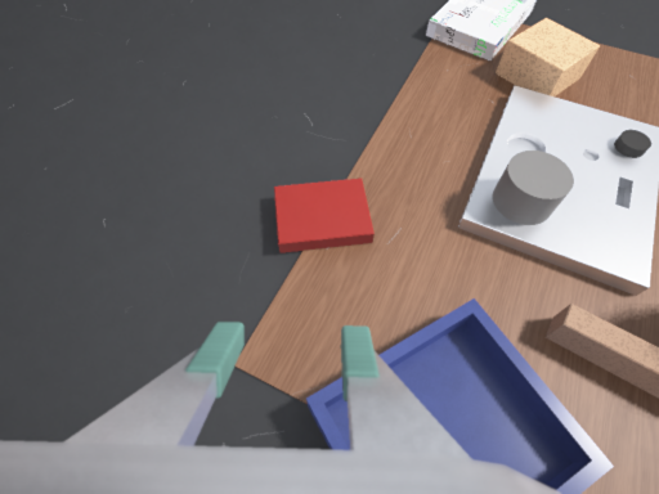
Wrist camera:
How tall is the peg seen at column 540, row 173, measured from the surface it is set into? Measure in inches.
Approx. 1.3 inches.
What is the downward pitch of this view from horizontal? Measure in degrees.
Approx. 59°.
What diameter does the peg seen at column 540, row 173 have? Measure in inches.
Approx. 1.9 inches.
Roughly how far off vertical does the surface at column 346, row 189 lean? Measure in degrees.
Approx. 90°.
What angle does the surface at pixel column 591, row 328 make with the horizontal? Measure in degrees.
Approx. 1°.
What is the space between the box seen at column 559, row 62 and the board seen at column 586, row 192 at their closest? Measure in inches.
Approx. 0.2 inches.
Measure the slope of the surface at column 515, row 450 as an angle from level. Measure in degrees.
Approx. 0°.
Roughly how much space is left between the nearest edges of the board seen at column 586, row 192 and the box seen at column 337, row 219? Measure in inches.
Approx. 2.9 inches.
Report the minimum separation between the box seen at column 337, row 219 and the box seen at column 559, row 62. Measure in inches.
Approx. 8.7 inches.
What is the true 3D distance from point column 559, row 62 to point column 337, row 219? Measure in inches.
Approx. 10.8 inches.
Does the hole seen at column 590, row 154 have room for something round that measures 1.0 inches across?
Nope.
